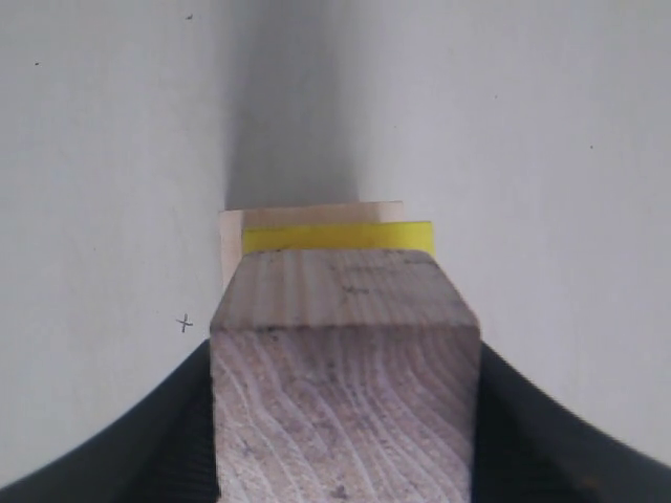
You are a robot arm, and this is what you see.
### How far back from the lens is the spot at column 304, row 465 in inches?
3.6 in

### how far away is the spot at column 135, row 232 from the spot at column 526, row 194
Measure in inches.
9.3 in

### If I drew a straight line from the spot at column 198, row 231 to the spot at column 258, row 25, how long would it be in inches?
4.9 in

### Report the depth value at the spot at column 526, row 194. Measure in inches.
12.9 in

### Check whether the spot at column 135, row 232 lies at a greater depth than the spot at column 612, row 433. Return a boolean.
false

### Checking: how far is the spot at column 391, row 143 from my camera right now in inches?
12.4 in

